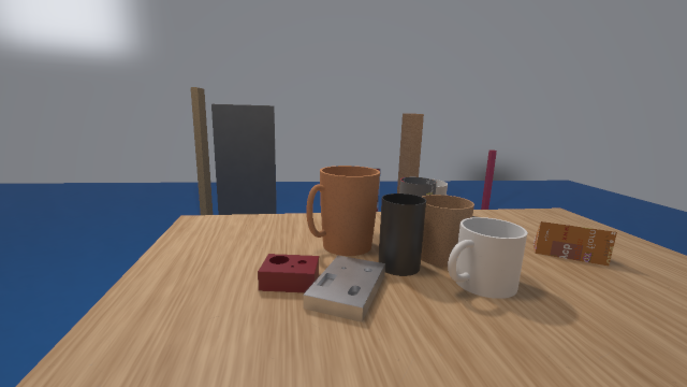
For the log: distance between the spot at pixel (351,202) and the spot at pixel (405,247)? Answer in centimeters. 10.6
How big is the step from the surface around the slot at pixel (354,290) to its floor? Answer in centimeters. 0.8
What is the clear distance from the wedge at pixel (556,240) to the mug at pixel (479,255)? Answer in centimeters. 12.5
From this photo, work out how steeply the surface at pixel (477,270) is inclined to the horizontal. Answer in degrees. 90
